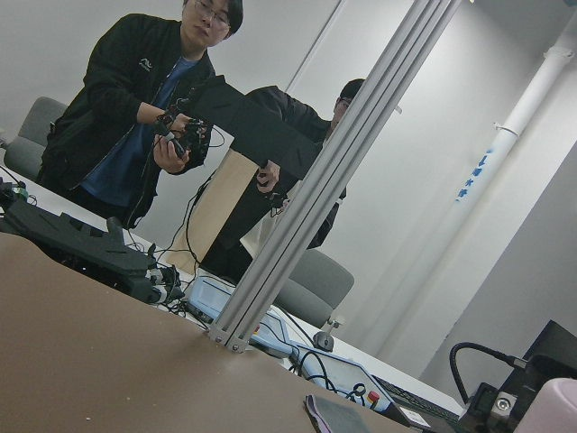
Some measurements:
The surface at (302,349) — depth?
1158 mm.

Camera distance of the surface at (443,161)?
2778 mm.

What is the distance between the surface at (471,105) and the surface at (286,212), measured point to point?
2475 mm.

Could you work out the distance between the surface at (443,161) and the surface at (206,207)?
2011 mm.

